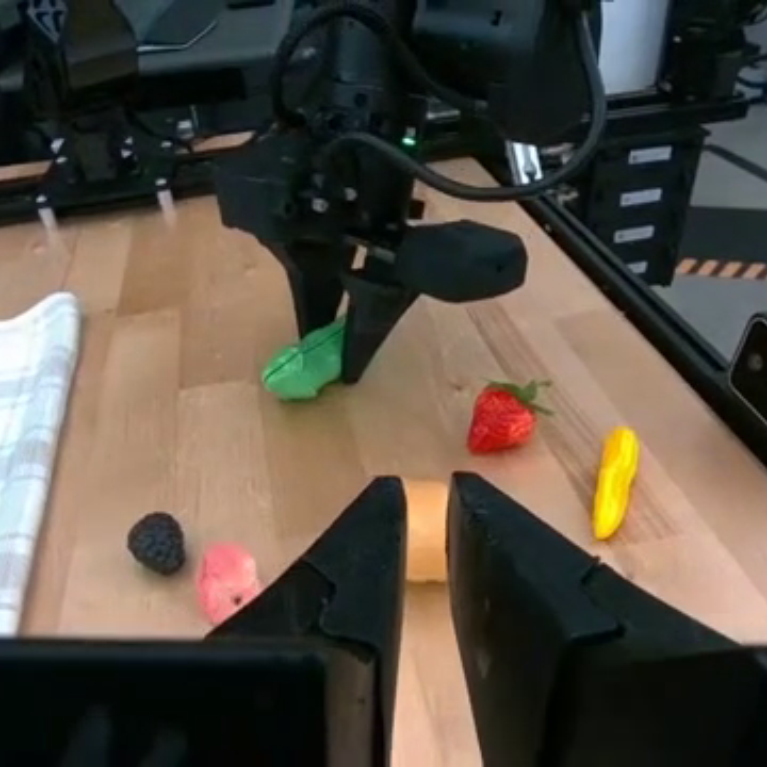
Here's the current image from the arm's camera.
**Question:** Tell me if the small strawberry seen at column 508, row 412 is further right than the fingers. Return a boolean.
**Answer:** true

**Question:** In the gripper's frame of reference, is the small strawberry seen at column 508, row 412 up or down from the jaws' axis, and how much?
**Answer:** 68 mm down

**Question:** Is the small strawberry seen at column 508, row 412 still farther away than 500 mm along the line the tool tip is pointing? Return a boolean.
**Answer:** false

